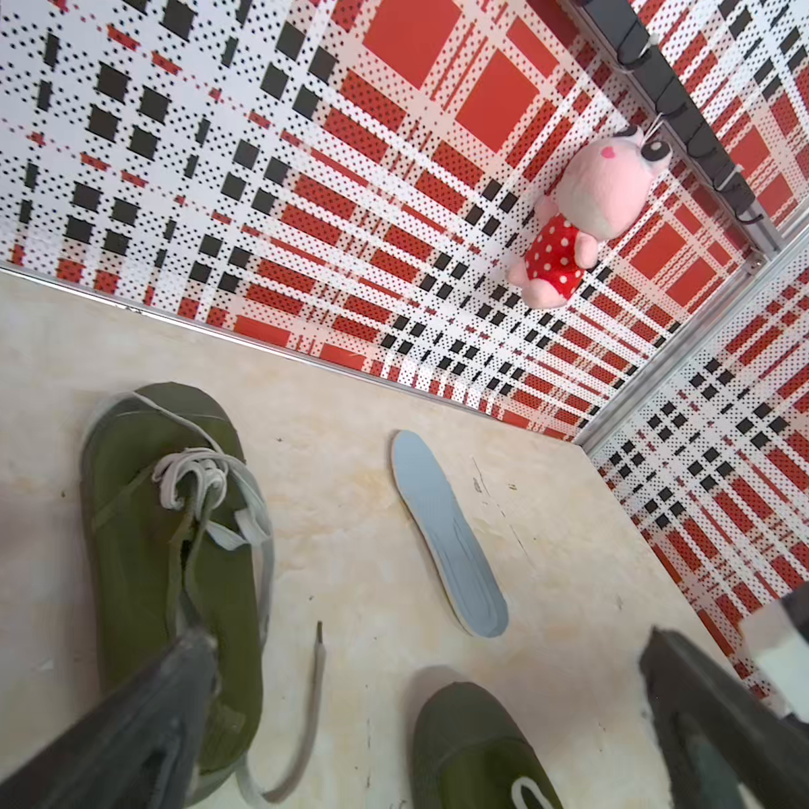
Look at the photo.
Pushing the shoe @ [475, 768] to the pale blue-edged insole moves it, in depth from the camera, farther
Increasing the gripper's distance from the shoe requires a lateral move to the left.
Side of the gripper the pale blue-edged insole is on (as seen in the image): right
